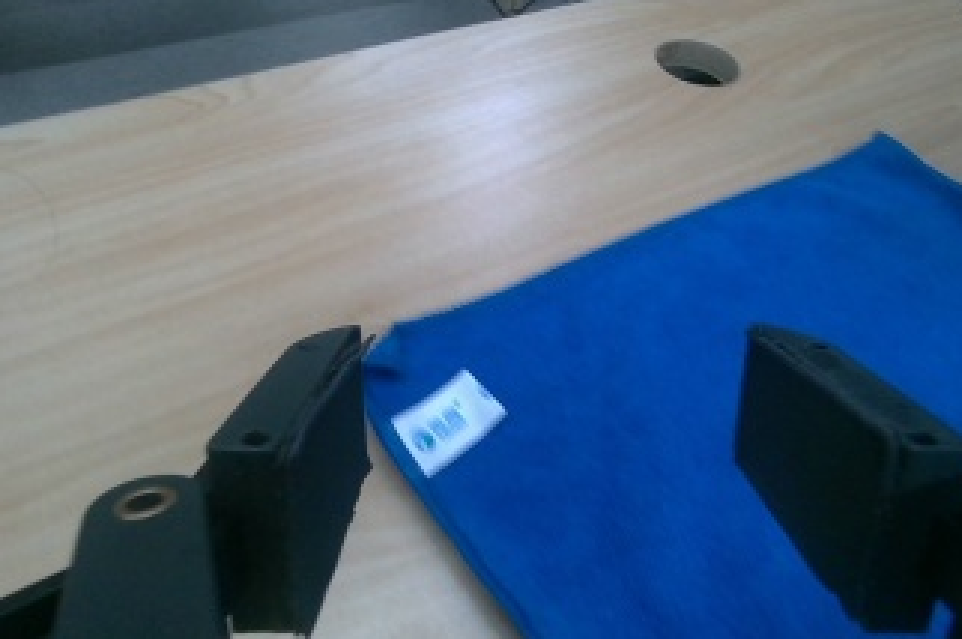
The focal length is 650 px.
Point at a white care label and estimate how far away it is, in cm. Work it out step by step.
Location: (446, 422)
Edges: (408, 450), (488, 392)
Size in pixels = √((488 − 408)² + (450 − 392)²) = 99 px
True size ≈ 3.4 cm
Distance from the camera = focal length × true size / size in pixels = 650 × 3.4 / 99 = 22.3 cm
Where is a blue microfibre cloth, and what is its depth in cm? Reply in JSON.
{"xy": [601, 512], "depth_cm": 19.8}
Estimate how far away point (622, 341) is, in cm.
24.0
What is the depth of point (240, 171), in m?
0.283
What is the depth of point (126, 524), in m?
0.062
